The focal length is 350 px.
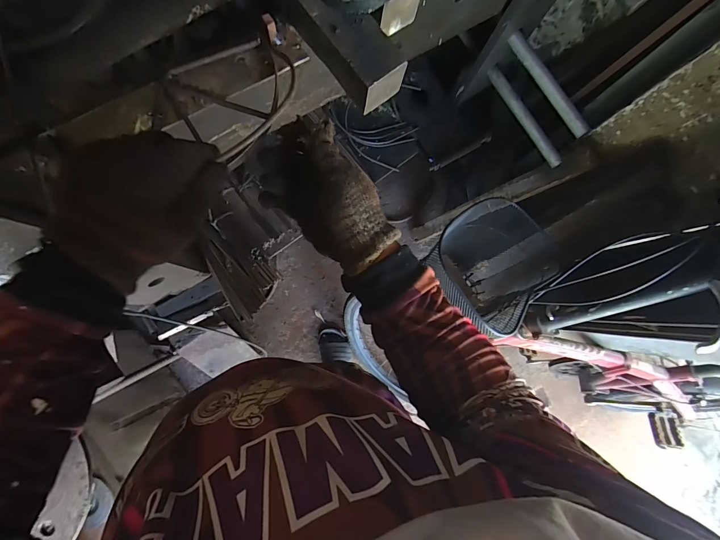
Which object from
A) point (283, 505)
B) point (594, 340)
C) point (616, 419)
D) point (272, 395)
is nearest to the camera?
point (283, 505)

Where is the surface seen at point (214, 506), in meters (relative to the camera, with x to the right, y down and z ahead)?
(-0.093, 0.151, 0.225)

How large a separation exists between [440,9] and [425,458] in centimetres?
57.5

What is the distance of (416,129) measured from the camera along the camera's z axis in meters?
0.965

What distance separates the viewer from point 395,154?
0.958 metres

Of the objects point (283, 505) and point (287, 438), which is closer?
point (283, 505)

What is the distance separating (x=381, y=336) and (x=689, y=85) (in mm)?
722

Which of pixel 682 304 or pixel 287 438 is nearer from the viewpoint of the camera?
pixel 287 438

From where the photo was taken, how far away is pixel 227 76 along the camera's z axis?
36.4 centimetres

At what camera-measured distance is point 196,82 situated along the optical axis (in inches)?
14.02

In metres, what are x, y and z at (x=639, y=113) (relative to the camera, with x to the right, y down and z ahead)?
(0.562, -0.316, 0.709)

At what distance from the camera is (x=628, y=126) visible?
740 mm

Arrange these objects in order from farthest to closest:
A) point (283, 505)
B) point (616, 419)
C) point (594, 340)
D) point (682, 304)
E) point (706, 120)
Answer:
point (616, 419) > point (594, 340) > point (706, 120) > point (682, 304) > point (283, 505)

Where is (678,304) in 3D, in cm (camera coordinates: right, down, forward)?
(49.8, 5.4, 55.1)

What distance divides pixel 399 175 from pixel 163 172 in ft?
3.570

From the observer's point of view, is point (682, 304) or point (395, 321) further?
point (682, 304)

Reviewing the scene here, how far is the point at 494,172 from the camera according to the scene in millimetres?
1169

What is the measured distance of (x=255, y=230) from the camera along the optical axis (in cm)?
87.7

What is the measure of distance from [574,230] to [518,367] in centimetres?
69.3

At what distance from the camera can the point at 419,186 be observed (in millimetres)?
1290

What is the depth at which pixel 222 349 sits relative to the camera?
1.076m

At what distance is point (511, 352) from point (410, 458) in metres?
1.213

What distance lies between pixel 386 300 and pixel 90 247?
24.3cm
